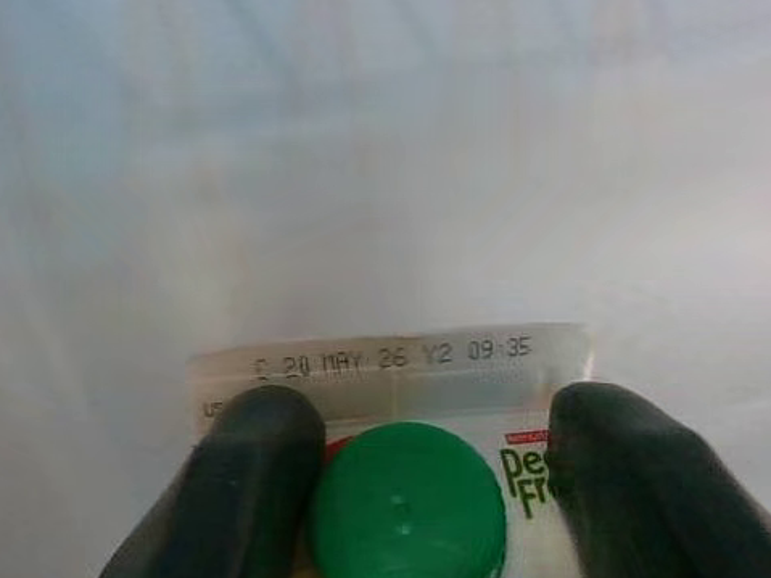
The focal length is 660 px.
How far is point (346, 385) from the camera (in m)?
0.11
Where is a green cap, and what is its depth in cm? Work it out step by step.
Position in the image: (406, 527)
Edge pixels: (309, 528), (506, 528)
Apparent size = 506 − 309 = 197 px
Physical size ≈ 2.6 cm
Distance from the camera = focal length × physical size / apparent size = 660 × 2.6 / 197 = 8.7 cm
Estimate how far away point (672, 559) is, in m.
0.06
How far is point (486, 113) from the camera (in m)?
0.18
